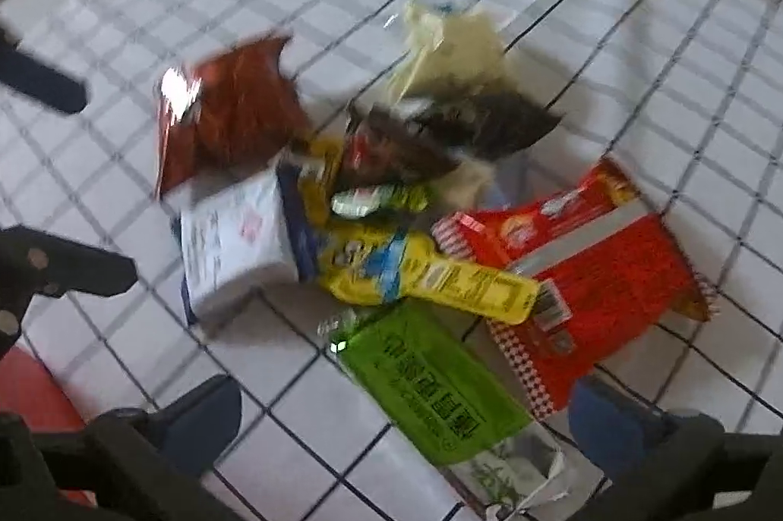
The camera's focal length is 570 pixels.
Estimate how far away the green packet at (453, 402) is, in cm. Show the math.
True size ≈ 4.4 cm
Opposite edges: (411, 441), (488, 370)
Size in the image = √((488 - 411)² + (441 - 370)²) = 105 px
Depth = focal length · true size / size in the image = 570 · 4.4 / 105 = 23.9 cm
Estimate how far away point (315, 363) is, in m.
0.262
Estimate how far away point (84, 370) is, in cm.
26.0
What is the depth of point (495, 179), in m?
0.281
